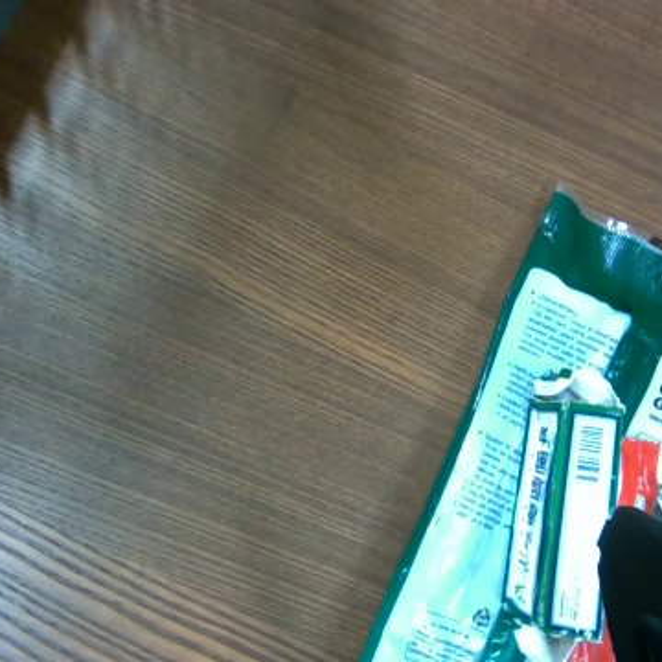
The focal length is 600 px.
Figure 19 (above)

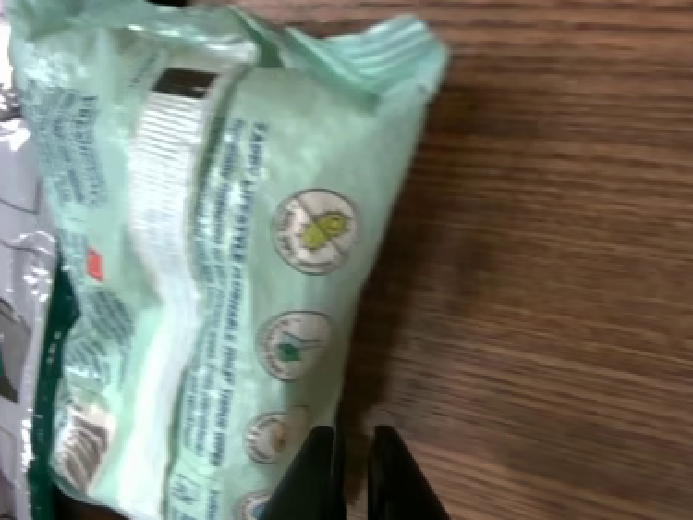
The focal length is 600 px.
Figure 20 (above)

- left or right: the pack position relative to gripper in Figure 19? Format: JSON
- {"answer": "right"}
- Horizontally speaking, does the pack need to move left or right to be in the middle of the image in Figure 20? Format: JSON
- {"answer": "right"}
